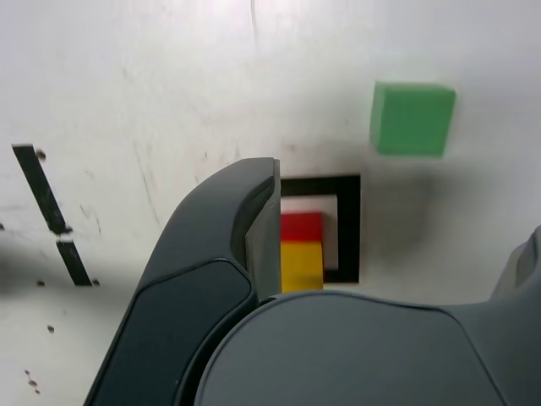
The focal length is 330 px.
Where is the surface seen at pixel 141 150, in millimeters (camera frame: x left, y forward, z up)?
(104, 270, 43)

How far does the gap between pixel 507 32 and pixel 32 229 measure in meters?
0.42

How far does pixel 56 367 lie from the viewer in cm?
41.1

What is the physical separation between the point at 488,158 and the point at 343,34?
0.14 m

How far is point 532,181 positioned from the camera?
0.24 metres

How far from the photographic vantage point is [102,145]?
0.27 meters

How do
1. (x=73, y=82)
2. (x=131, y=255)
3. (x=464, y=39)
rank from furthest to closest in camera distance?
(x=131, y=255) → (x=73, y=82) → (x=464, y=39)

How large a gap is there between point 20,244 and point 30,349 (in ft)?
0.53

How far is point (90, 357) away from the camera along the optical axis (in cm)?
39.6

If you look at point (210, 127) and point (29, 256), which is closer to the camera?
point (210, 127)

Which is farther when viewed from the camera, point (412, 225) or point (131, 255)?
point (131, 255)

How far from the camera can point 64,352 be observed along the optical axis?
1.300ft

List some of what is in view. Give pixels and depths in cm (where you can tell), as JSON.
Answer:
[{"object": "red cube", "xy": [300, 226], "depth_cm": 25.2}, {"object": "yellow cube", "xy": [303, 266]}, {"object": "green cube", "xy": [411, 117], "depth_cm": 19.6}]

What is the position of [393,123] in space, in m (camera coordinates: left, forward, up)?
(-0.076, 0.200, 0.049)

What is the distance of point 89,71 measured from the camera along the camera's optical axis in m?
0.25

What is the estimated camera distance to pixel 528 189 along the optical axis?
244mm

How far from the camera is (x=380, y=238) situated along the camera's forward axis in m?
0.28

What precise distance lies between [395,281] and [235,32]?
242mm
